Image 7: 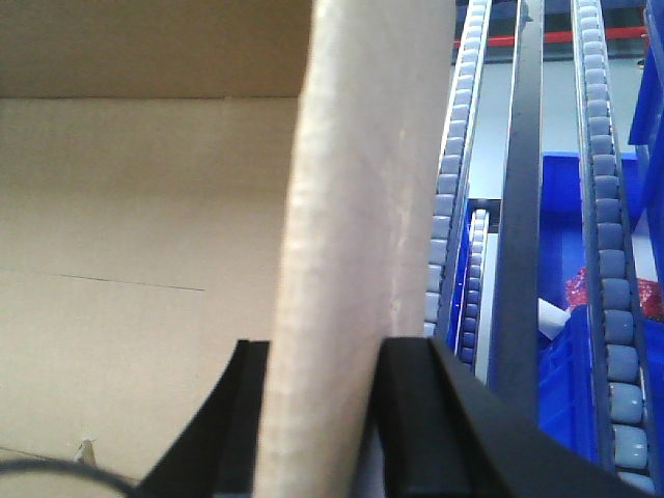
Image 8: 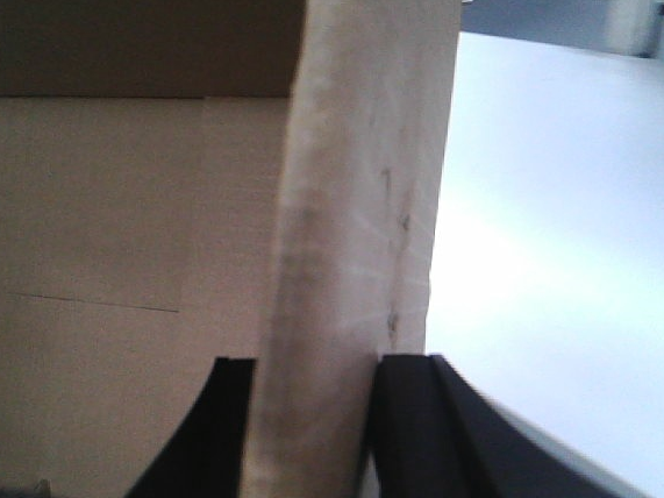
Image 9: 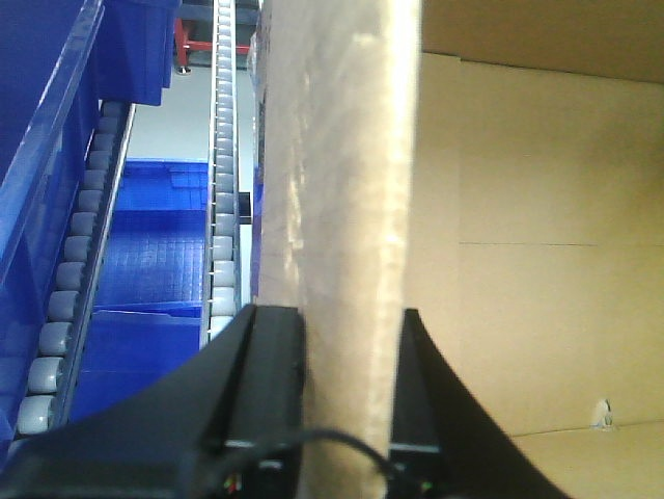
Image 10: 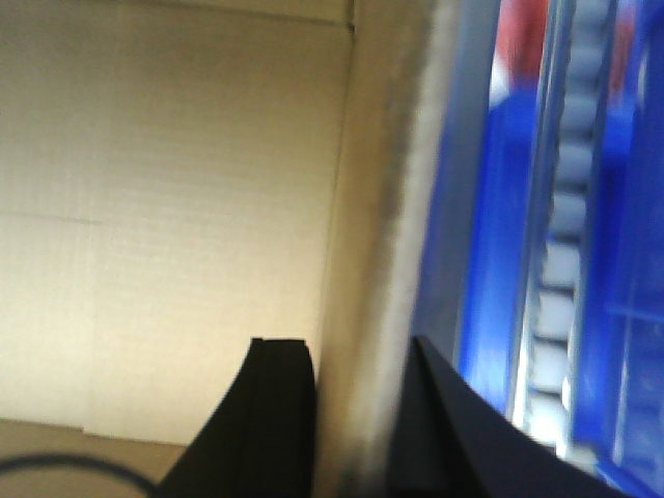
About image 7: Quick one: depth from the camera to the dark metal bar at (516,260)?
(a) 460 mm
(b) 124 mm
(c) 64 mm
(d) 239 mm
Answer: (a) 460 mm
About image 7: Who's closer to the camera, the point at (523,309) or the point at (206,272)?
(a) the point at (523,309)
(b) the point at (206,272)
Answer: (b) the point at (206,272)
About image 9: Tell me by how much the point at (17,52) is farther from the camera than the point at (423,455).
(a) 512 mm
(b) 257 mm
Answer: (a) 512 mm
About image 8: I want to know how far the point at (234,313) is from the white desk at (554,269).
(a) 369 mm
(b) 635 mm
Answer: (a) 369 mm
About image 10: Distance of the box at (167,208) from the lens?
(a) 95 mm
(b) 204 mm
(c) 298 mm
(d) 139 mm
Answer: (c) 298 mm
